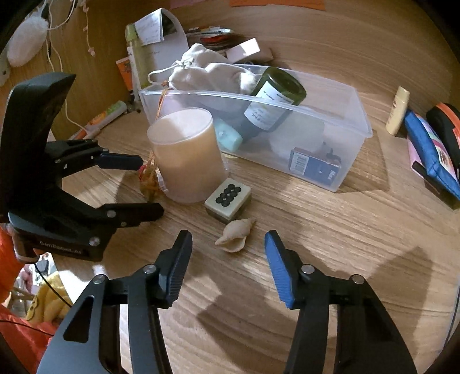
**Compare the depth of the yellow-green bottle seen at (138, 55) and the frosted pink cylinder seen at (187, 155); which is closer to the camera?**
frosted pink cylinder

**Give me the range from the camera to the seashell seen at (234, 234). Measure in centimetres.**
12.1

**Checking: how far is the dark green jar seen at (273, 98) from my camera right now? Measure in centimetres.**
12.1

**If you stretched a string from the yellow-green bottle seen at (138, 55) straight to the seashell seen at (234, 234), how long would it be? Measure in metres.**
0.411

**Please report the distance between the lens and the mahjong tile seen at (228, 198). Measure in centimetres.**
13.8

